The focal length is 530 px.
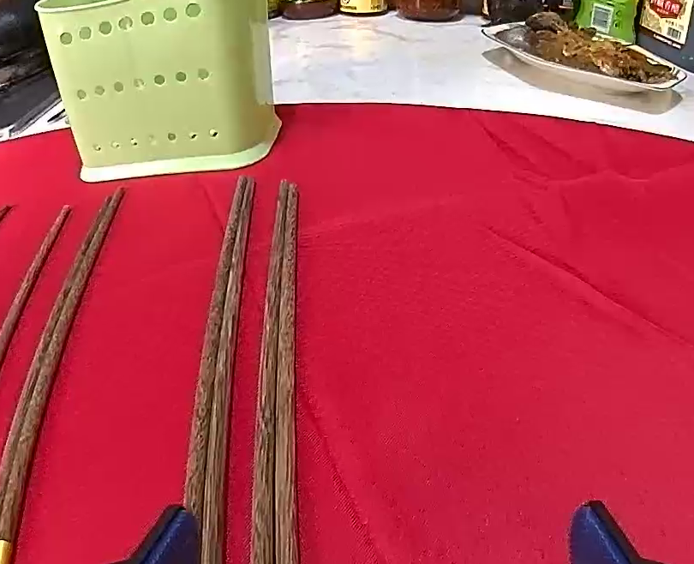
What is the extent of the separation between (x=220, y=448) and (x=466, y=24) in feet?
2.233

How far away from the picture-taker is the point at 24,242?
0.295m

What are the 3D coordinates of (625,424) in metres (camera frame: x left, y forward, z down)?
(-0.106, 0.176, 0.051)

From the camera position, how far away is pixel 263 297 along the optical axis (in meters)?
0.238

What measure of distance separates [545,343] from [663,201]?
0.171 m

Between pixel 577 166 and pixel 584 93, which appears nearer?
pixel 577 166

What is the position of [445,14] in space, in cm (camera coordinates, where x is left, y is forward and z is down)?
(-12.9, 66.4, -38.0)

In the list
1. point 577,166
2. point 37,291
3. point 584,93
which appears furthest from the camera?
point 584,93

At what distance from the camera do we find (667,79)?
0.445m

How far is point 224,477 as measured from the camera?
0.167 meters

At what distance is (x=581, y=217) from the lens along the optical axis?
279 mm

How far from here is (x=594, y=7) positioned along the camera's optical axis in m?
0.629

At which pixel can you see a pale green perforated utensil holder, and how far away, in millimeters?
(164, 78), 296 millimeters

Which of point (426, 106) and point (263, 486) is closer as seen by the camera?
point (263, 486)

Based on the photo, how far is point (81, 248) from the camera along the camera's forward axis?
272 millimetres

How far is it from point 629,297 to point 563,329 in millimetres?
47

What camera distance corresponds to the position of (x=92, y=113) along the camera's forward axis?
0.310 metres

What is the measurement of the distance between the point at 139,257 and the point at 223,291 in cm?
6.6
